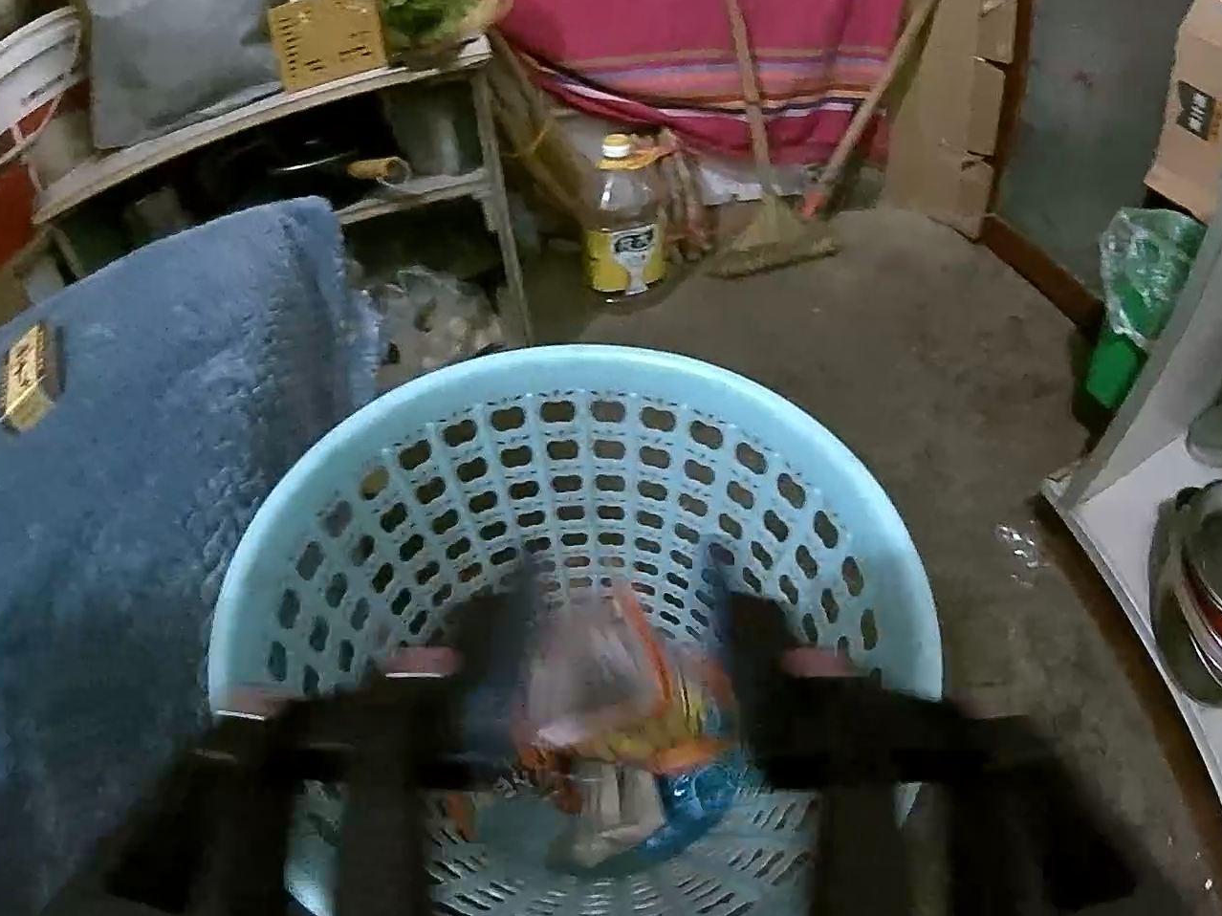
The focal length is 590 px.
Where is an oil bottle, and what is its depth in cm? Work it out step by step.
Position in the image: (623, 263)
Opposite edges: (589, 220), (660, 214)
Span in the image = √((660 − 589)² + (220 − 214)²) = 71 px
Actual span ≈ 13.1 cm
Depth = focal length × actual span ÷ span in the image = 590 × 13.1 ÷ 71 = 108.9 cm
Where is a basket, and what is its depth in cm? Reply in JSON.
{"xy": [640, 466], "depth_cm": 28.6}
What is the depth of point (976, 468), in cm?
81.3
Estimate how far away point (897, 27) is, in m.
1.088
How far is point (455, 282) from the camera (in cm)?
99.3
